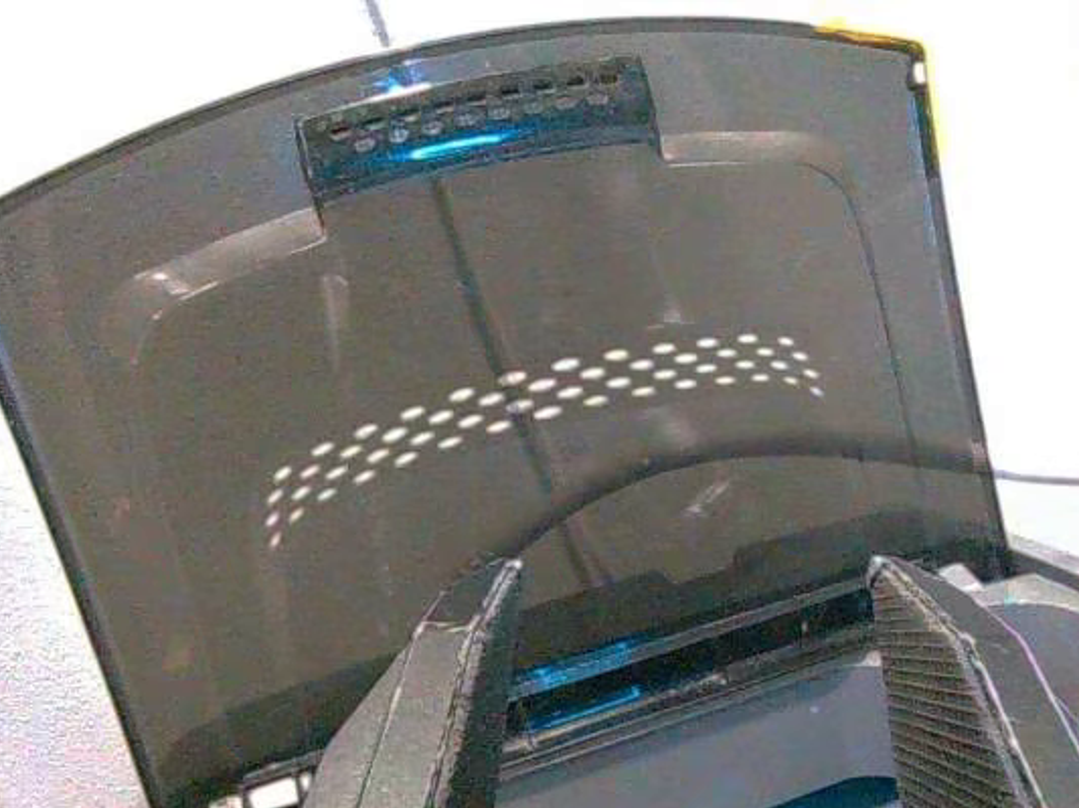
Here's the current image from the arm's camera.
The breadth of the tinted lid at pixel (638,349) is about eleven inches.
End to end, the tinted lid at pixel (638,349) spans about seventeen inches.
